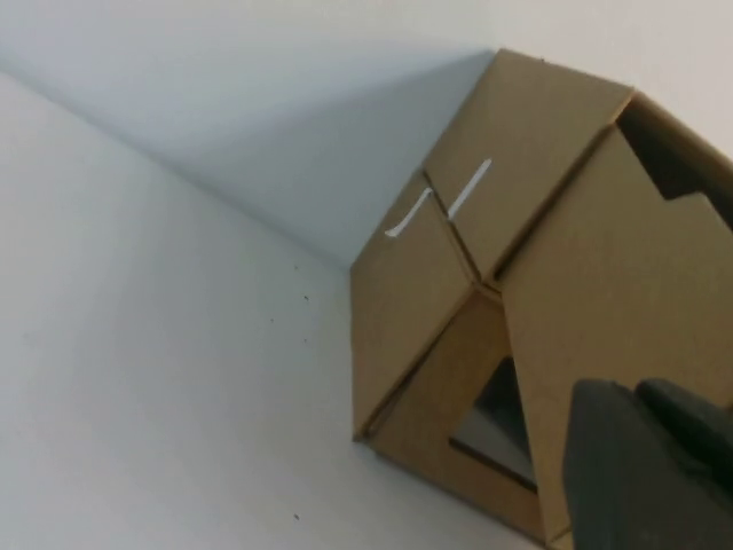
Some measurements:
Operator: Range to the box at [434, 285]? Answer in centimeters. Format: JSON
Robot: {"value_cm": 51.9}
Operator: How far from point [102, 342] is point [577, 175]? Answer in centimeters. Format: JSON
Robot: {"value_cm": 31.1}
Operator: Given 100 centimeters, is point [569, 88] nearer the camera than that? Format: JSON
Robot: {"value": true}
